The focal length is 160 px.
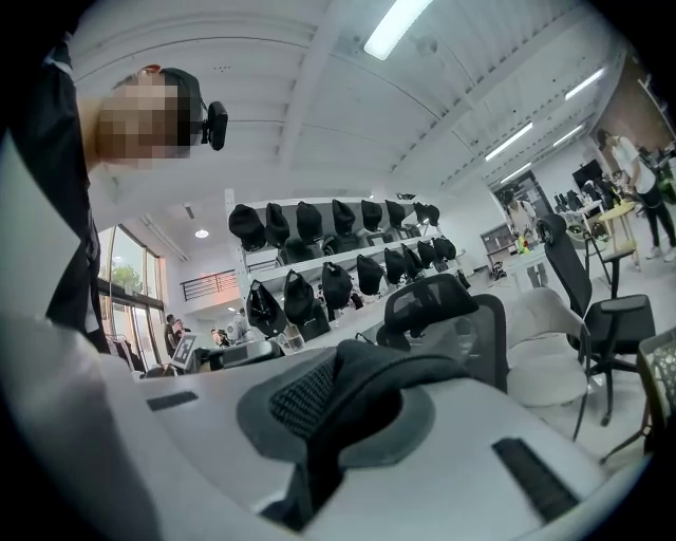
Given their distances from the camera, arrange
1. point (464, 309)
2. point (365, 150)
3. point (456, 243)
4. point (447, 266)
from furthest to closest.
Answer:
point (456, 243) → point (365, 150) → point (447, 266) → point (464, 309)

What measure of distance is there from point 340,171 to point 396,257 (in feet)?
5.917

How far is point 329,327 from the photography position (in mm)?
1004

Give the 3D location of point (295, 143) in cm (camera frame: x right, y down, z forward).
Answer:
(-45.9, -128.9, 132.8)

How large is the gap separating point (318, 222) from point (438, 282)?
0.694 meters

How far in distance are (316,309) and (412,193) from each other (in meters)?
3.480

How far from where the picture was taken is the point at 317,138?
1543 mm

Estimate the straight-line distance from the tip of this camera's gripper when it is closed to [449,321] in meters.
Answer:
0.626

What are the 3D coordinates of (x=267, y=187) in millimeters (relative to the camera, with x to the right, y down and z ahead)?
(-992, -1133, 1919)

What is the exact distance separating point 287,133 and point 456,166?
380.4 centimetres

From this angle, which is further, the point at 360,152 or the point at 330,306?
the point at 360,152

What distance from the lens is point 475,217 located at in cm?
382.4

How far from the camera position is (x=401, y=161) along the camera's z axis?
2.370 metres

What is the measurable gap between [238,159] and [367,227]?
5.291 feet

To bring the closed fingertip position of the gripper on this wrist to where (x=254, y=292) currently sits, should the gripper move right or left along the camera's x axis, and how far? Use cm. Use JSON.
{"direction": "left", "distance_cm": 38.6}

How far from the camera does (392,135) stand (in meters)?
1.789

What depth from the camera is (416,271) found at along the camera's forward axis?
46.21 inches

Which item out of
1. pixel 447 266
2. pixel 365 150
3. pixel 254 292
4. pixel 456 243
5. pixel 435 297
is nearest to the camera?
pixel 435 297

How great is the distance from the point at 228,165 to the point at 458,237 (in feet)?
19.185

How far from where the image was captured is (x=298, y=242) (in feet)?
3.466

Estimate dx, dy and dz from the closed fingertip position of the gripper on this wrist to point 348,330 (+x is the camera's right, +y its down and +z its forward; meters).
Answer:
(0.047, 0.277, 0.747)

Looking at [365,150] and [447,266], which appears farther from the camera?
[365,150]

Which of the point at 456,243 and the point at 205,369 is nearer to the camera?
the point at 205,369

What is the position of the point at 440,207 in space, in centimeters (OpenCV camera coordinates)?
(330.4, -208.4, 456.4)

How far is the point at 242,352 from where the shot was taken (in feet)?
0.647

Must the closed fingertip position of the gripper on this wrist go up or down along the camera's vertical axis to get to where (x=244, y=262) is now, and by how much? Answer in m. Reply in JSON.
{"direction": "up", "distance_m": 0.094}

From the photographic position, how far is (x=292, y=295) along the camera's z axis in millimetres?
728
